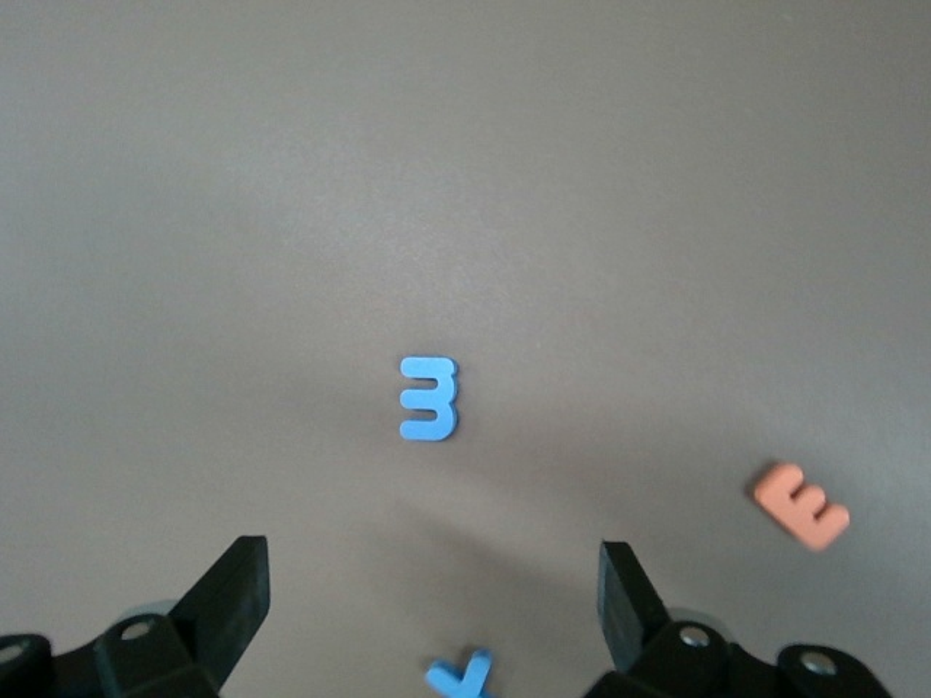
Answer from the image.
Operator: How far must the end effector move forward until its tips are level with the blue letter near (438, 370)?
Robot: 88 millimeters more.
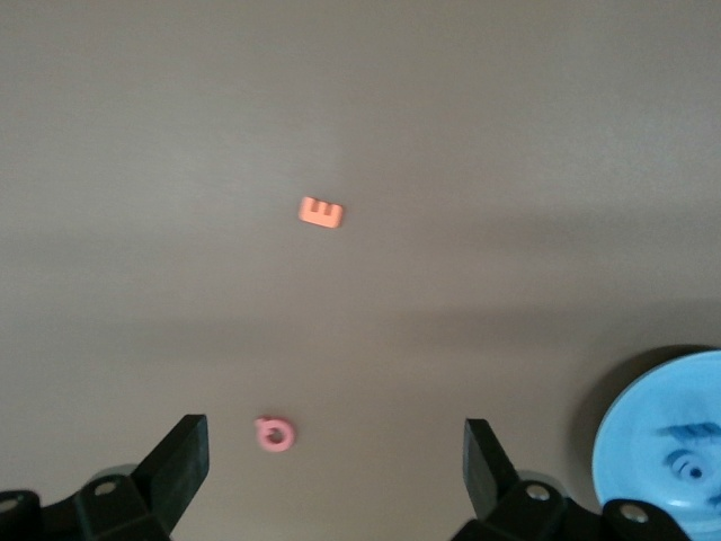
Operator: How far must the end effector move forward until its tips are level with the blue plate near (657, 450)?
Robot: 208 millimeters more.
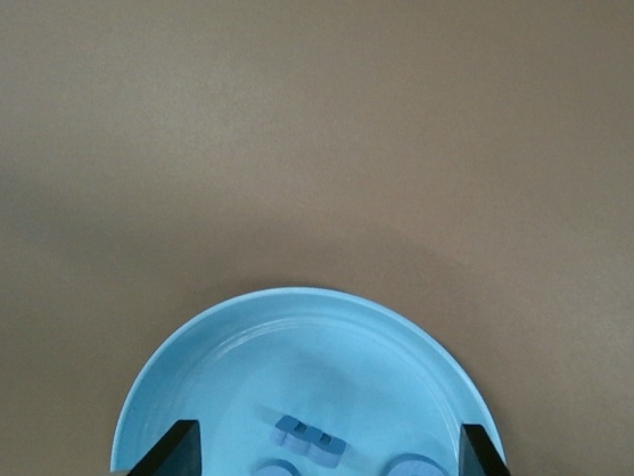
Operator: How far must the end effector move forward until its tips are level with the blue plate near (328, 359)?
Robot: 69 millimeters more.
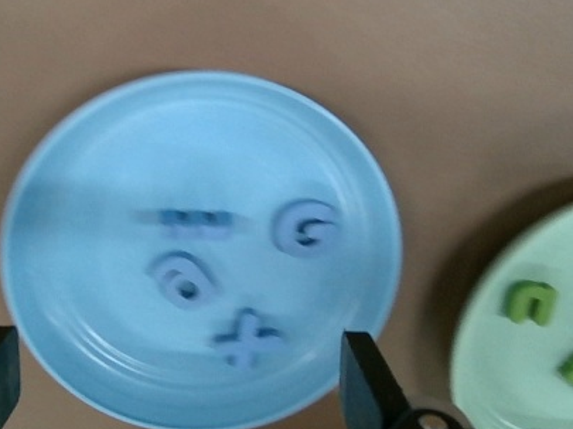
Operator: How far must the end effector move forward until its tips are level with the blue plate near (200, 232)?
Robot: 125 millimeters more.
